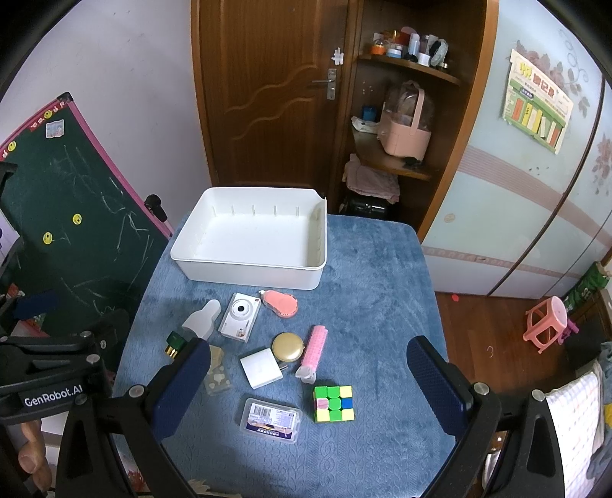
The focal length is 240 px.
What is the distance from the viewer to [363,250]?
0.550 meters

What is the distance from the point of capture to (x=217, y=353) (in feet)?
1.193

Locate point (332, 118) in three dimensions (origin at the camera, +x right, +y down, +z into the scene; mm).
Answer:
(128, -848, 1122)

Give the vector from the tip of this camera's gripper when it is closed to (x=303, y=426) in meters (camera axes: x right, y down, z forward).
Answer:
(-0.010, 0.211, 0.189)

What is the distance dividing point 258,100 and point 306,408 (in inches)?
55.54

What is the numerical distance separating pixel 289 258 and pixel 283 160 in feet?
3.537

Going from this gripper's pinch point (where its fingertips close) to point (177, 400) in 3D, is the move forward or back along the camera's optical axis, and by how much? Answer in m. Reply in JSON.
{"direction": "back", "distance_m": 0.055}

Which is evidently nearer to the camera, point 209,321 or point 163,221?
point 209,321

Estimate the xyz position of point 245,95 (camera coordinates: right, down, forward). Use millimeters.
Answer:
(-360, -980, 1028)

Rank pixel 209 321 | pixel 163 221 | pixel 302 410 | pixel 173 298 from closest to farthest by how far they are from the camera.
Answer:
pixel 302 410 < pixel 209 321 < pixel 173 298 < pixel 163 221

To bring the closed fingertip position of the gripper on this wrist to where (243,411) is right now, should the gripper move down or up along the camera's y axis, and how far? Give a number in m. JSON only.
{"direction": "down", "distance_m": 0.180}

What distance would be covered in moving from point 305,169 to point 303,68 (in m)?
0.653

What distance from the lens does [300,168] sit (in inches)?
55.44

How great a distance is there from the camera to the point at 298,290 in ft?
1.563

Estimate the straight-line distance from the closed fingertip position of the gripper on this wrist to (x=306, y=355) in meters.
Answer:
0.269

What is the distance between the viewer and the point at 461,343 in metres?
1.088

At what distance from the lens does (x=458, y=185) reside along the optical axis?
0.719 m

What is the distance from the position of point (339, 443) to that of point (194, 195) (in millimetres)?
1463

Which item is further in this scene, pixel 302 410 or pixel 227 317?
pixel 227 317

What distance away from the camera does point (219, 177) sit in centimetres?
148.9

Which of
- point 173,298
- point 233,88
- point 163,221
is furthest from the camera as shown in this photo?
point 233,88

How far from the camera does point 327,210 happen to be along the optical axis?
5.274ft

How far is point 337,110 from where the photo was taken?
107.6 centimetres

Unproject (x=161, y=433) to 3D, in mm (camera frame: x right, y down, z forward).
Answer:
(-54, 60, 58)

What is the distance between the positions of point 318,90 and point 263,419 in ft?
4.511

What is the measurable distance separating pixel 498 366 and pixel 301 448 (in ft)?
4.481

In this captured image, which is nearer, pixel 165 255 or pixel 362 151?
pixel 165 255
